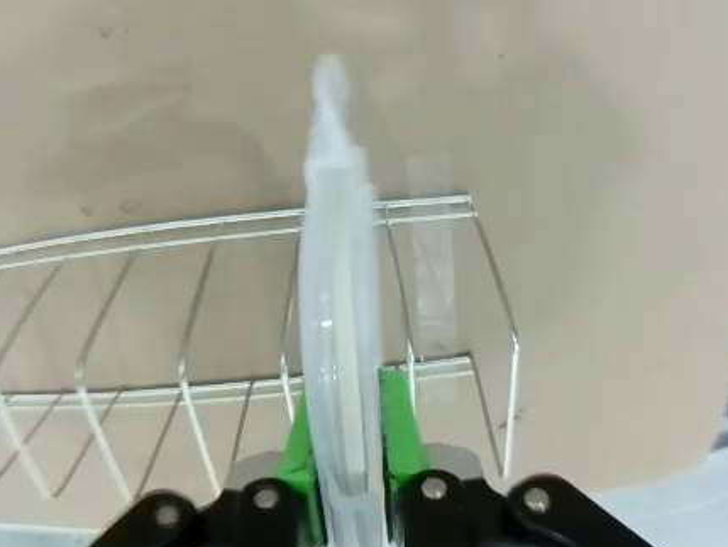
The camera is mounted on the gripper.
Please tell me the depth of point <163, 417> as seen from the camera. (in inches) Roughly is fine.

That's 12 inches.

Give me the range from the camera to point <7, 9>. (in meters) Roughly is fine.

Looks like 0.22 meters.

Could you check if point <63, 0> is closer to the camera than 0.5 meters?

yep

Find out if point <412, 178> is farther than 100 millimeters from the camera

yep

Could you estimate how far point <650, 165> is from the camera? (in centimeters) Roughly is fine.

Around 26 centimeters.

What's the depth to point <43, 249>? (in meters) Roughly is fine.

Roughly 0.27 meters from the viewpoint.

